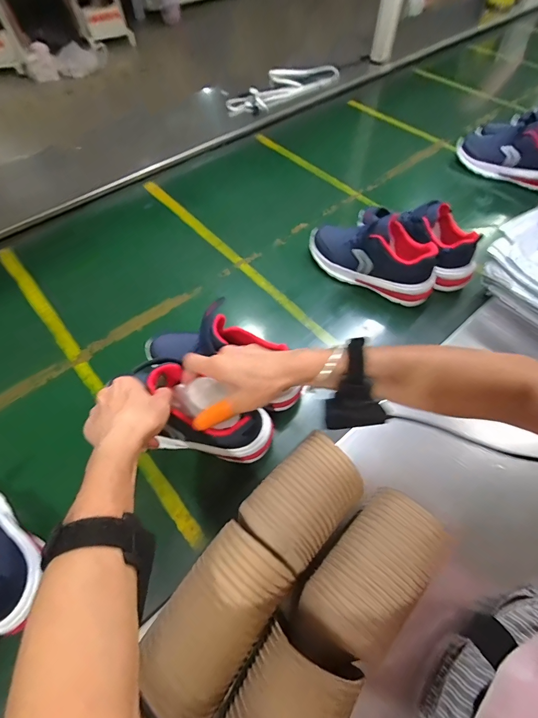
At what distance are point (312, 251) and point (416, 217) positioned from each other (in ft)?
0.631

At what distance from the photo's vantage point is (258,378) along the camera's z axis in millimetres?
345

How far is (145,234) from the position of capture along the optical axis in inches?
29.17

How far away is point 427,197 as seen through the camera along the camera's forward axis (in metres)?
0.997

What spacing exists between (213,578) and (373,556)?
13.0 centimetres

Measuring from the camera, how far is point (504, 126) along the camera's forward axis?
769 millimetres

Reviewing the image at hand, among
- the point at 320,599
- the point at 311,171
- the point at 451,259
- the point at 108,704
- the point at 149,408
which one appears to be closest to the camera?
the point at 108,704

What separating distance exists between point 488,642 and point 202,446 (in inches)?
14.16

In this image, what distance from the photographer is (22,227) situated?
2.496 feet

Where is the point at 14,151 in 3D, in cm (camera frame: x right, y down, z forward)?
(-150.3, -122.8, 203.2)

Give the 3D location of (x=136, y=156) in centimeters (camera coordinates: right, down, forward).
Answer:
(-61.7, -94.3, 160.1)

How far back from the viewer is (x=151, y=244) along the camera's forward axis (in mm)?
727

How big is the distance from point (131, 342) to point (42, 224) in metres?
0.428

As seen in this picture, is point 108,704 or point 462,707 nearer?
point 108,704

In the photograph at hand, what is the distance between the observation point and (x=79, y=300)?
65.7cm

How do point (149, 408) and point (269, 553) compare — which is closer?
point (269, 553)

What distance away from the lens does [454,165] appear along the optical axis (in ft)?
2.773

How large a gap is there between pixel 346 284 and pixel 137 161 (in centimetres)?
145.0

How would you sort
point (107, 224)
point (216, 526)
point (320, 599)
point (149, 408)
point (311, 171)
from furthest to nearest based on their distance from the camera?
point (311, 171) > point (107, 224) > point (216, 526) > point (149, 408) > point (320, 599)

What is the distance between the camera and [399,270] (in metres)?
0.585

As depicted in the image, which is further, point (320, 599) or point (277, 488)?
point (277, 488)

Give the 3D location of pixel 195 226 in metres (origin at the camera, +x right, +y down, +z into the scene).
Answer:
(-0.160, -0.288, 0.748)

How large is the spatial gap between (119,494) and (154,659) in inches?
4.65
